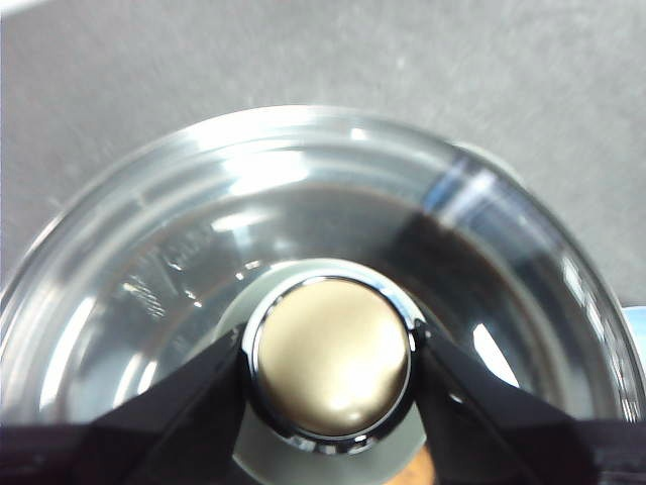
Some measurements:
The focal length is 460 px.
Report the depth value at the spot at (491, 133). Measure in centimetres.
42
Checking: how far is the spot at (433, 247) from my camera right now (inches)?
9
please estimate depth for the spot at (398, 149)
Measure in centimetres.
22
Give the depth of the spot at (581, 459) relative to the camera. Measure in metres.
0.05
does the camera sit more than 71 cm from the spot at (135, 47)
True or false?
False.
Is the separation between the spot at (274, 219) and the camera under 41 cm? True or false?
True.
